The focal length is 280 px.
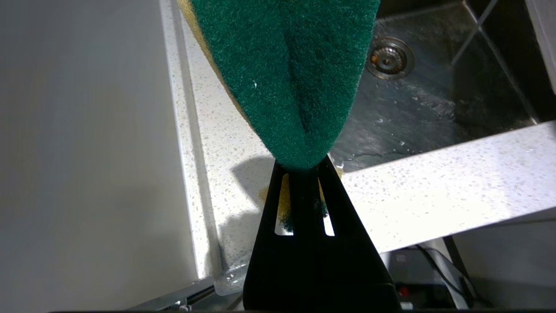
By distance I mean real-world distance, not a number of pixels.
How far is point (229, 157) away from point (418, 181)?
0.232 meters

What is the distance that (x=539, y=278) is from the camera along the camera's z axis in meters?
0.693

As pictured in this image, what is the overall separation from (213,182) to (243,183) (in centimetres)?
3.7

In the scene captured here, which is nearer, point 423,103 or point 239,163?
point 239,163

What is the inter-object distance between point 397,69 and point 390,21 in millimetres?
149

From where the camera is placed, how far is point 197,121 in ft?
1.188

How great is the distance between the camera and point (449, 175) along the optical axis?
337 mm

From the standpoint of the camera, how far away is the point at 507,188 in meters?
0.328

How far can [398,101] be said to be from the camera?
63.7cm

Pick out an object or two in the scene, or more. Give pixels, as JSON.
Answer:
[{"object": "folded green-and-yellow sponge", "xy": [286, 78]}]

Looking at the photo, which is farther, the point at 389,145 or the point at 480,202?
the point at 389,145

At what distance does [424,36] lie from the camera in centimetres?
69.3

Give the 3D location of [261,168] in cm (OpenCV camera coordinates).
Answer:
(-2.1, 0.8, 35.1)

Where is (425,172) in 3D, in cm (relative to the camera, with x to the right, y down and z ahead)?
(17.8, 1.3, 33.9)

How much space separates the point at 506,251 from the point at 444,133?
439 mm

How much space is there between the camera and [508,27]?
587 millimetres

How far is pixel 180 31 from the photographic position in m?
0.382
